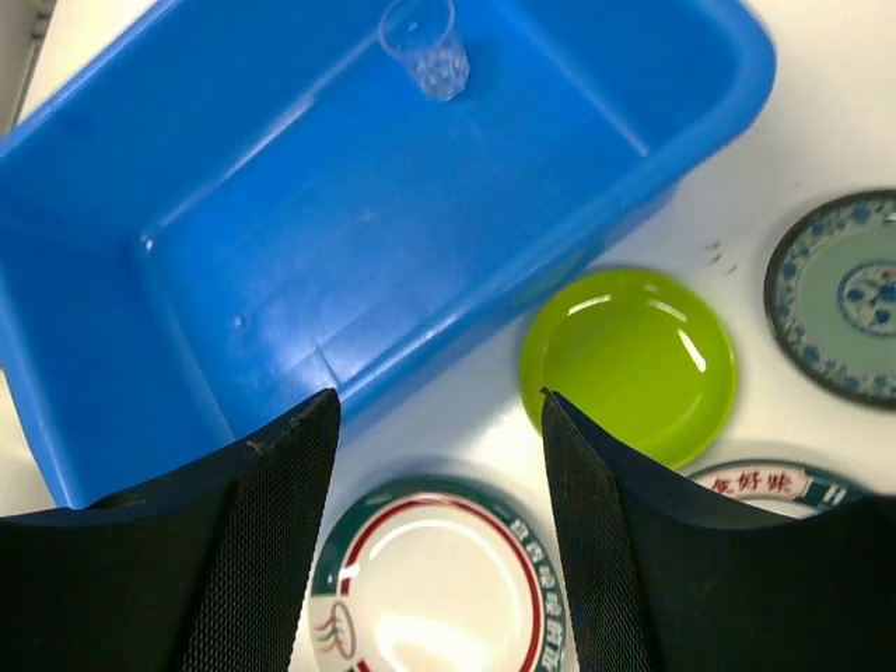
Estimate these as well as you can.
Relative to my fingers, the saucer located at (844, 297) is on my right.
